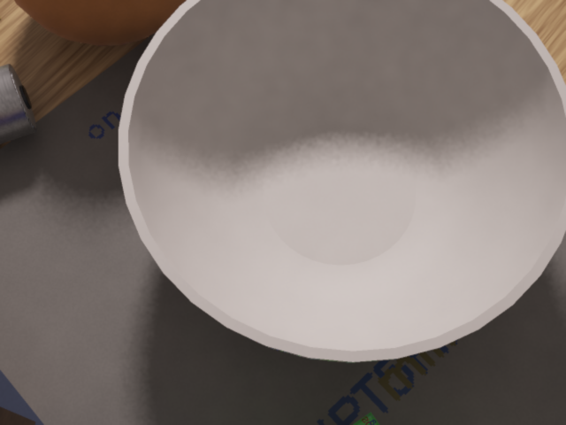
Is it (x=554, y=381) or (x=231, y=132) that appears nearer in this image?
(x=554, y=381)

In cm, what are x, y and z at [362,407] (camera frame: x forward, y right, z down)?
(27.2, 2.6, 6.4)

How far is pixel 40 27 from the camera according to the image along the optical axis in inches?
12.81

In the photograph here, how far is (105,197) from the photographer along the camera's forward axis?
29.9 cm

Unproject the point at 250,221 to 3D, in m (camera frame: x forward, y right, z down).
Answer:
(0.290, -0.011, 0.003)

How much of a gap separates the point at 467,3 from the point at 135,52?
128 millimetres

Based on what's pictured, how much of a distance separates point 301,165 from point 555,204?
0.092 metres

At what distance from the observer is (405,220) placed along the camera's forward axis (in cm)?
29.1

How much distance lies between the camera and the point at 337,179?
29.7 centimetres

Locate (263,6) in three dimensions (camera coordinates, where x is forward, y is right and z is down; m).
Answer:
(0.286, -0.007, -0.072)

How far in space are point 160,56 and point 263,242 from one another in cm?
7.2

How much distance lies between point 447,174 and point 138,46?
5.08 inches

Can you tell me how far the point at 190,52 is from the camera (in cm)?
27.8

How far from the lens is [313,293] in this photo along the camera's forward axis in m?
0.279

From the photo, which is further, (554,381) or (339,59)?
(339,59)

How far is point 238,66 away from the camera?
0.294m

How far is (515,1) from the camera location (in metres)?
0.329

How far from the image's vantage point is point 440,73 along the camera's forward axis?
11.59 inches

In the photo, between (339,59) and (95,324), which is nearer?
(95,324)

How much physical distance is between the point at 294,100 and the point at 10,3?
0.124m

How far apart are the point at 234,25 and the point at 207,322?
103 mm
